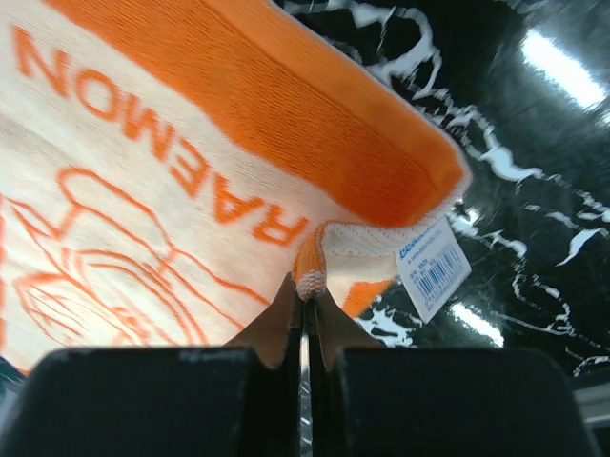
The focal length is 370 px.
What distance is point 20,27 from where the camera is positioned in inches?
6.01

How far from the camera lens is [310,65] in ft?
0.440

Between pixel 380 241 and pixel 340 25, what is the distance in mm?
80

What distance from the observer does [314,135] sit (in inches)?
5.78

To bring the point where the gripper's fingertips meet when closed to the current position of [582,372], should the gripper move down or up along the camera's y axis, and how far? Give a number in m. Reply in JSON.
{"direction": "down", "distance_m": 0.059}

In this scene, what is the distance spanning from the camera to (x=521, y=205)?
153 millimetres

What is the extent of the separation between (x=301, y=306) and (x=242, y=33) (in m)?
0.099

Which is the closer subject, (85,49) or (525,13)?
(525,13)

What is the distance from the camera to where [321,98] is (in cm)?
13.9

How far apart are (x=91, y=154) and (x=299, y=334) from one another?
0.521ft

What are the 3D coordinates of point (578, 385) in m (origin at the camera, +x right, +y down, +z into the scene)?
(0.156, 0.089, 0.214)

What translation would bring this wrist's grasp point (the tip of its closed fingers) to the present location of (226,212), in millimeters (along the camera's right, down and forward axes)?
(-38, -29, 31)

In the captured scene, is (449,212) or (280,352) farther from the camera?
(449,212)

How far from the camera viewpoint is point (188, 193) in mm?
182

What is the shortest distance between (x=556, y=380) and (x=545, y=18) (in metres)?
0.122

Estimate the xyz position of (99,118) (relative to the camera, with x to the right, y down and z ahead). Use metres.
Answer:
(-0.097, -0.053, 0.172)

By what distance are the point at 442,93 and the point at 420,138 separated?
1.7 centimetres

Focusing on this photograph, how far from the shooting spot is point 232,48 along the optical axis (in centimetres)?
13.7

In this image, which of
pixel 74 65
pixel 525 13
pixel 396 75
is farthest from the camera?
pixel 74 65

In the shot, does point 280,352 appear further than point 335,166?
No

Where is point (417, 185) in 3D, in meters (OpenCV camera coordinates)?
(0.044, -0.019, 0.149)

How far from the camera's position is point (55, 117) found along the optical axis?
0.584 ft

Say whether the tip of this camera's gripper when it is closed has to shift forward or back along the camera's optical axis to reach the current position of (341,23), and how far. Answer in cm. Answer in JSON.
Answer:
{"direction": "back", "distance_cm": 1.9}

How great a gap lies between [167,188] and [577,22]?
0.566 feet

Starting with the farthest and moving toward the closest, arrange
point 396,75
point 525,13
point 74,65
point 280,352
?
1. point 74,65
2. point 396,75
3. point 525,13
4. point 280,352

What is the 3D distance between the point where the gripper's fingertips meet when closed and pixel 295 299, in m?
0.037

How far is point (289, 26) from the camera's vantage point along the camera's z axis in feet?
0.424
